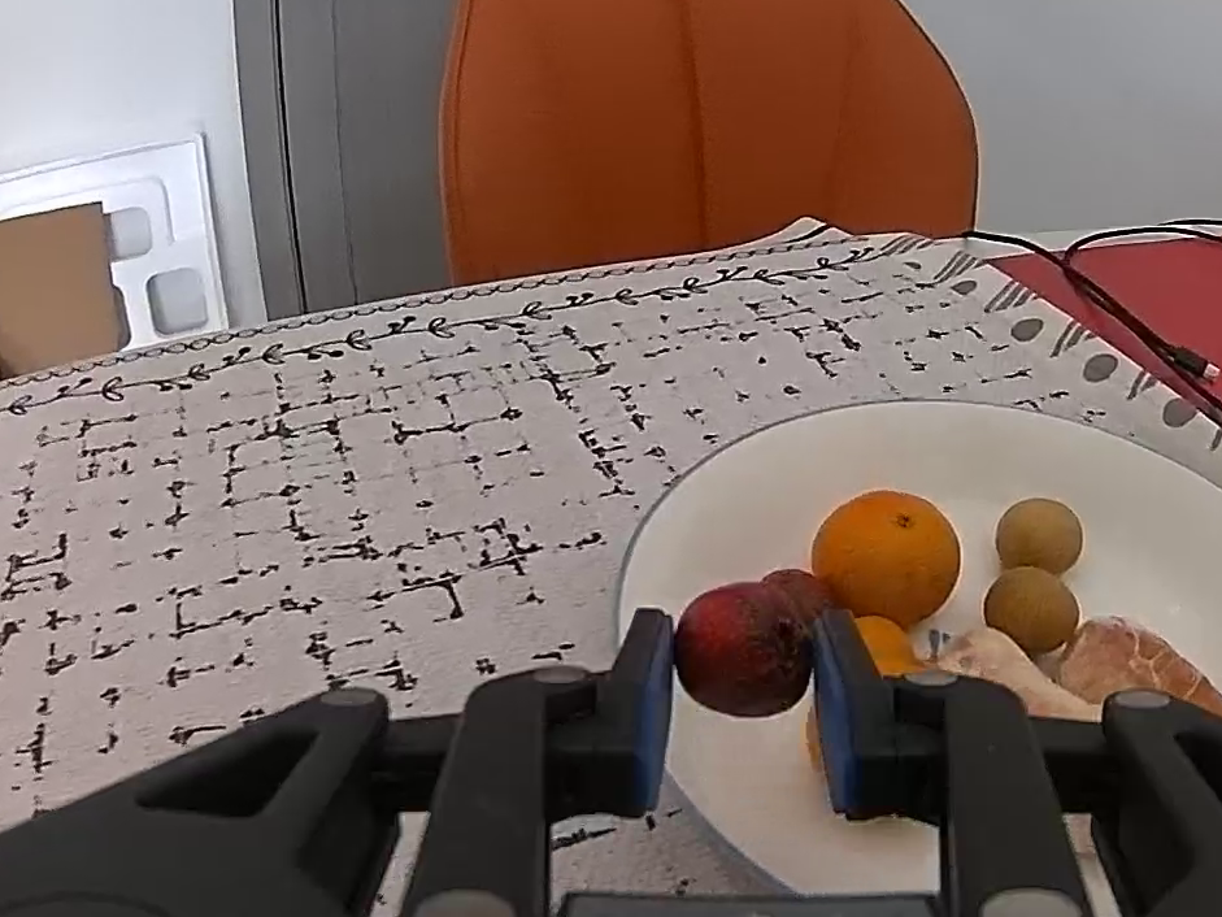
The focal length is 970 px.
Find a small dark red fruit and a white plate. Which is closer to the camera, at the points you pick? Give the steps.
Small dark red fruit: at (740, 642), depth: about 13.7 cm
White plate: at (1181, 560), depth: about 28.3 cm
Comparison: 13.7 < 28.3
Closer: small dark red fruit
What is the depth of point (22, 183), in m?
1.195
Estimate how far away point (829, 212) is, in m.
0.826
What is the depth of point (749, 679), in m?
0.136
